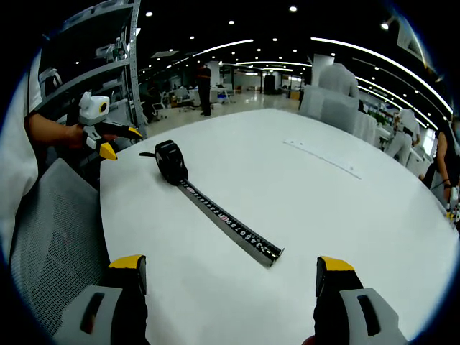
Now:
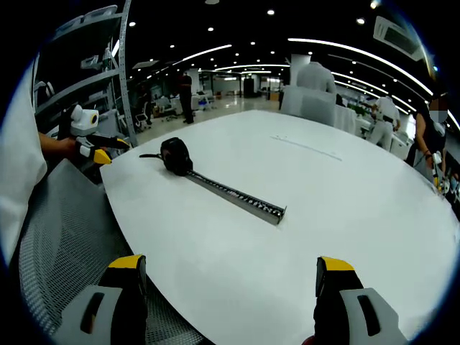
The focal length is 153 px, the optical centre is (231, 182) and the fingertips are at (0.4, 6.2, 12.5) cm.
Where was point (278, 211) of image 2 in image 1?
[273, 252]
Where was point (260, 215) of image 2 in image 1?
[252, 252]
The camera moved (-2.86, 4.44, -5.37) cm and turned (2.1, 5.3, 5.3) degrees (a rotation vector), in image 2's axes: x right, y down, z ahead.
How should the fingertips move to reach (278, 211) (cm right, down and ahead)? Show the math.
In image 1: (273, 252)
Lens distortion: too large to triangulate
Estimated depth: about 23.6 cm
Right of the camera: about 7.5 cm
Down from the camera: about 4.8 cm
Offset = (right, down, depth) - fingertips = (7.5, 4.8, 23.6) - (0.4, 6.2, 12.5) = (7.1, -1.4, 11.1) cm
Between the fingers? no
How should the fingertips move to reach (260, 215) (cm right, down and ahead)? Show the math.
In image 1: (252, 252)
Lens distortion: too large to triangulate
Estimated depth: about 24.0 cm
Right of the camera: about 4.6 cm
Down from the camera: about 5.4 cm
Offset = (right, down, depth) - fingertips = (4.6, 5.4, 24.0) - (0.4, 6.2, 12.5) = (4.2, -0.8, 11.5) cm
Between the fingers? no
